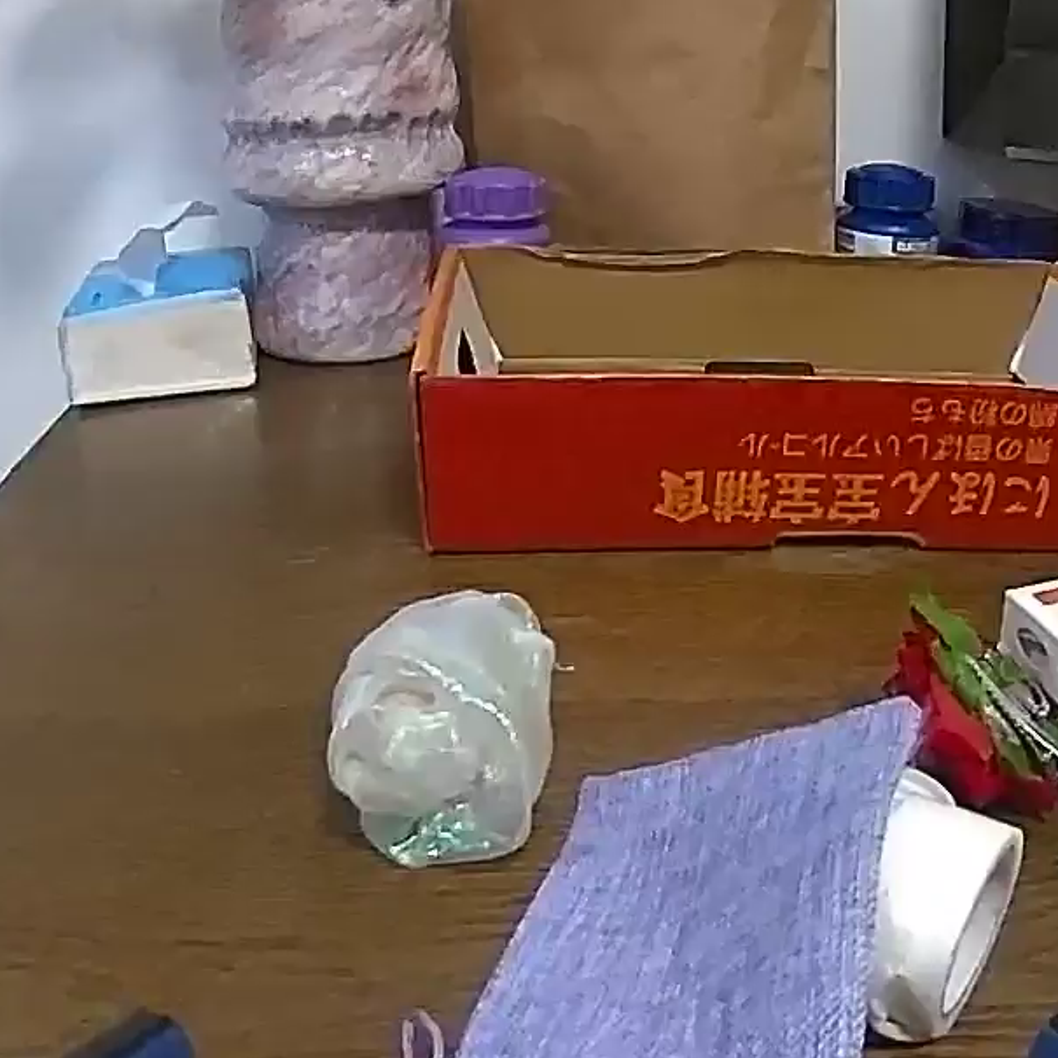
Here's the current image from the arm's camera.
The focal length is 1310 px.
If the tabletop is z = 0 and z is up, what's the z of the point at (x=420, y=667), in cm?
It's 5.7 cm up.
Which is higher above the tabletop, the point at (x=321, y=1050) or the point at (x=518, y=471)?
It's the point at (x=518, y=471).
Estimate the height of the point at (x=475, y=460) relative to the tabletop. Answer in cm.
Its height is 4.1 cm.
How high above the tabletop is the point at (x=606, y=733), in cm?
It's 0.0 cm up.
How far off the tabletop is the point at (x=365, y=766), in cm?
Its height is 3.5 cm.
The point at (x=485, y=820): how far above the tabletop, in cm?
Its height is 1.9 cm.
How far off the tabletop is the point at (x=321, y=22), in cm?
Its height is 19.2 cm.
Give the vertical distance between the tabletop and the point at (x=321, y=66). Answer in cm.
It's 16.9 cm up.
